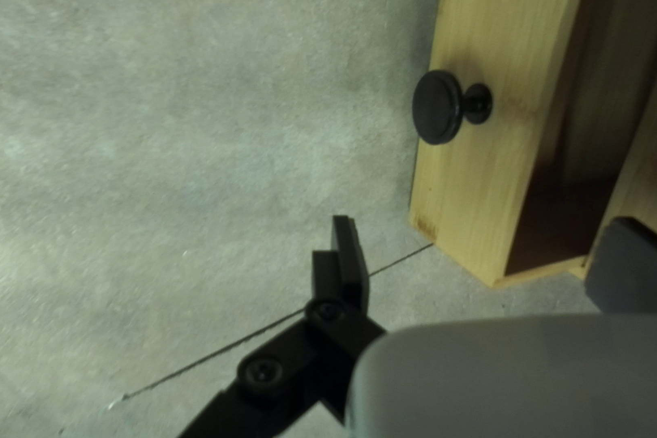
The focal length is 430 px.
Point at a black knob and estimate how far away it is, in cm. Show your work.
Location: (441, 105)
Edges: (413, 98), (481, 123)
Span in the image = √((481 - 413)² + (123 - 98)²) = 72 px
Real span ≈ 3.1 cm
Depth = focal length × real span / span in the image = 430 × 3.1 / 72 = 18.5 cm
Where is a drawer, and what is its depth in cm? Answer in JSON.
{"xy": [514, 183], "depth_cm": 17.7}
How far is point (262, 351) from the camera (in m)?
0.102
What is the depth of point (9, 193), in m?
0.183
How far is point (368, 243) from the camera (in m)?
0.266
